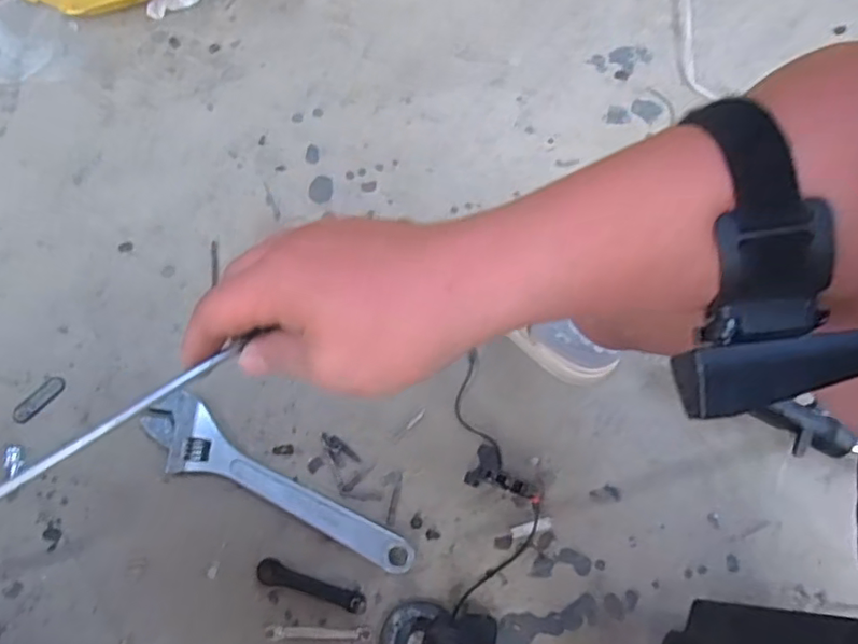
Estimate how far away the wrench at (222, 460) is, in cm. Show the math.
Opposite edges: (153, 406), (397, 575)
Real size across the view ≈ 34.3 cm
Apparent size = √((397 - 153)² + (575 - 406)²) = 297 px
Focal length ≈ 640 px
Distance = focal length × real size / apparent size = 640 × 34.3 / 297 = 73.9 cm
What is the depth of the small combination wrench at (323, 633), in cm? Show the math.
Opposite edges: (266, 633), (367, 634)
Real size across the view ≈ 11.0 cm
Apparent size = √((367 - 266)² + (634 - 633)²) = 101 px
Distance = focal length × real size / apparent size = 640 × 11.0 / 101 = 69.7 cm
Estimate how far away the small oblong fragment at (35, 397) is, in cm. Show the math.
Opposite edges: (14, 422), (63, 378)
Real size across the view ≈ 8.1 cm
Apparent size = √((63 - 14)² + (422 - 378)²) = 66 px
Distance = focal length × real size / apparent size = 640 × 8.1 / 66 = 78.5 cm
